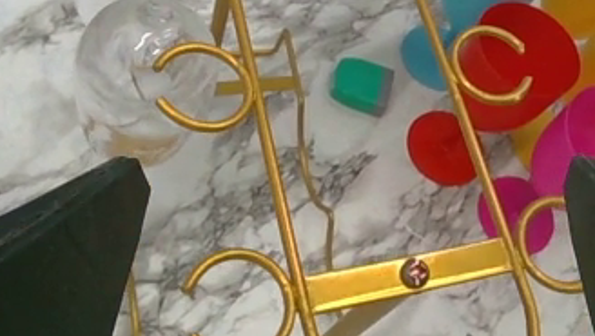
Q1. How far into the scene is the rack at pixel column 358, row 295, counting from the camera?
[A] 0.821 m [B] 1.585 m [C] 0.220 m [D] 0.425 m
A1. [C] 0.220 m

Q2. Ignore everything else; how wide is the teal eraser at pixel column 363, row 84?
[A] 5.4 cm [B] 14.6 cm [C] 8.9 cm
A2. [A] 5.4 cm

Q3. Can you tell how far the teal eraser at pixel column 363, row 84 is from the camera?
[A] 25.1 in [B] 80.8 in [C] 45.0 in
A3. [A] 25.1 in

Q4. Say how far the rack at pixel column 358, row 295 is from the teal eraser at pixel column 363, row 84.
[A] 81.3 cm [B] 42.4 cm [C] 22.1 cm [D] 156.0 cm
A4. [B] 42.4 cm

